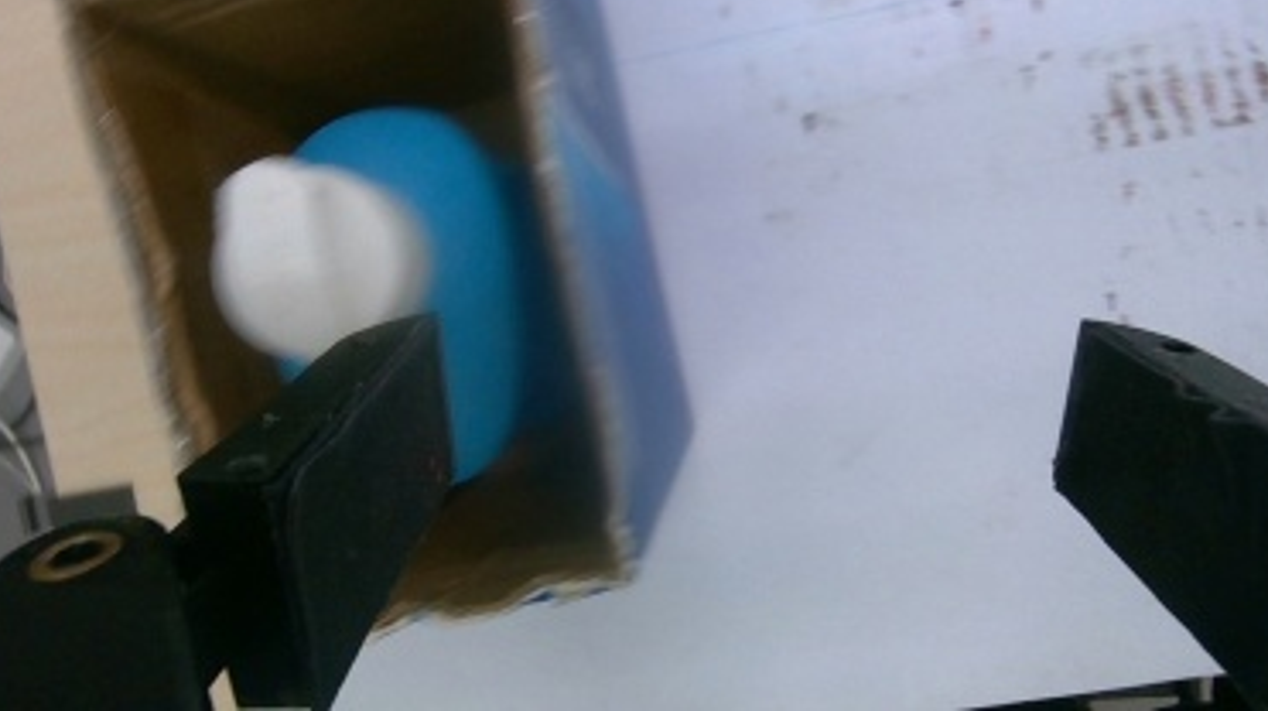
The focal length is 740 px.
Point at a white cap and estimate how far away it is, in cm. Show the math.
Position in the image: (322, 247)
Endpoints: (213, 254), (431, 267)
Span in the image = √((431 - 213)² + (267 - 254)²) = 218 px
True span ≈ 3.6 cm
Distance = focal length × true span / span in the image = 740 × 3.6 / 218 = 12.2 cm
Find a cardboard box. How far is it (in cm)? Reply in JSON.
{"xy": [285, 8], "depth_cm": 17.8}
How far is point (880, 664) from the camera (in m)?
0.318
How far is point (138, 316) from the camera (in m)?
0.353
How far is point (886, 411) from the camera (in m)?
0.312
